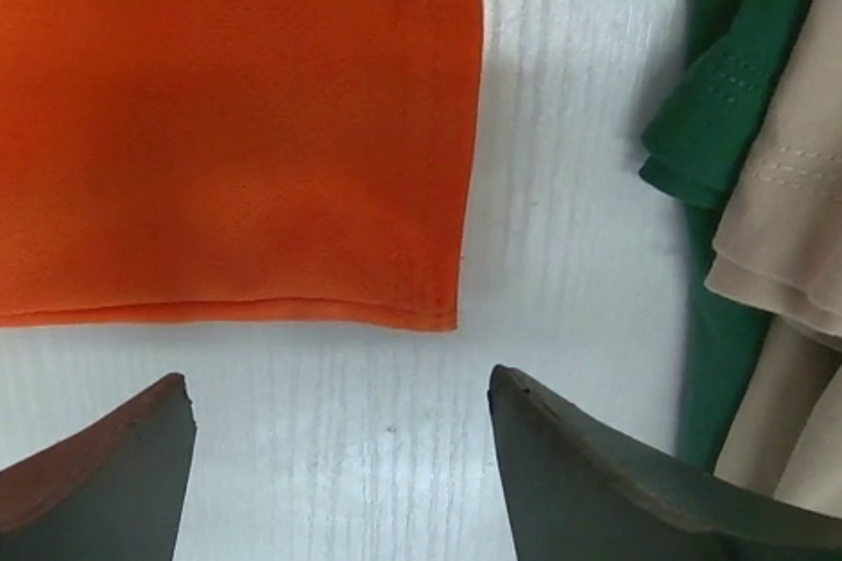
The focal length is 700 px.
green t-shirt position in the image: 722,42
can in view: NO
